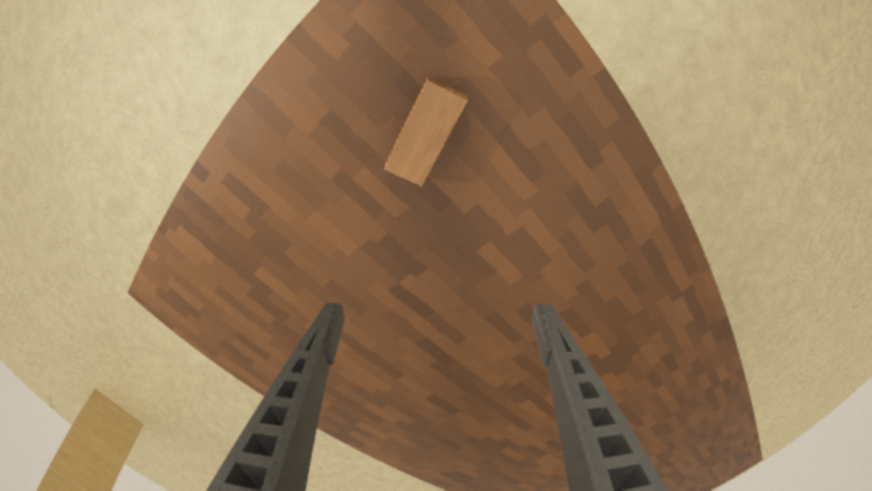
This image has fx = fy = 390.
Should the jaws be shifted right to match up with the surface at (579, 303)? Yes
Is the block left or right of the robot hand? left
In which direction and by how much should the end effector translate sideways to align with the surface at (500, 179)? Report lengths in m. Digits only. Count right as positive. +0.066
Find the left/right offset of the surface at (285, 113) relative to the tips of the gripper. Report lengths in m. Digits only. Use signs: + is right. -0.158
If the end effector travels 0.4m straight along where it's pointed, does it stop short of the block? No
